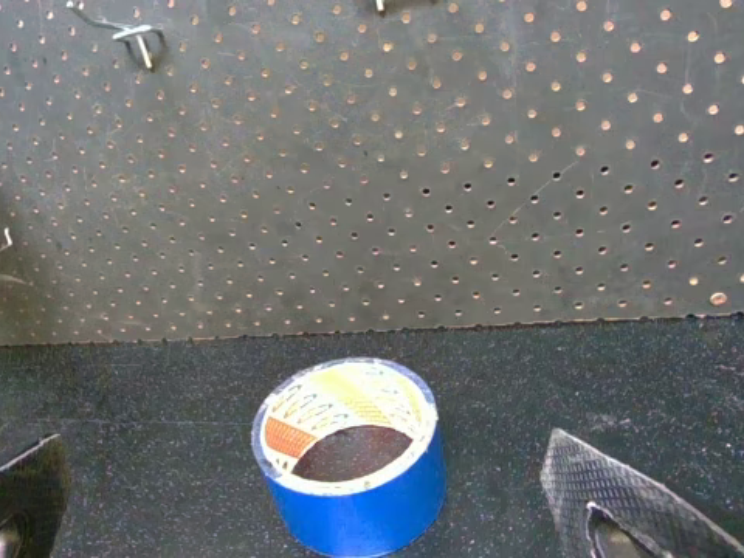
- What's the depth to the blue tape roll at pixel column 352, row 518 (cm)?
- 21.8 centimetres.
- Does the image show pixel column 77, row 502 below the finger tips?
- Yes.
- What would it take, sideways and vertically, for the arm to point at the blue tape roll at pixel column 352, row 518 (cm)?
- Right by 1.8 centimetres, down by 11.8 centimetres.
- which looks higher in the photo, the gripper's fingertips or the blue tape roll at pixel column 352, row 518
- The gripper's fingertips.
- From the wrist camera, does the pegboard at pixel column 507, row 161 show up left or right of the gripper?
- Right.
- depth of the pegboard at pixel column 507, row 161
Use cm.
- 30.7 centimetres.
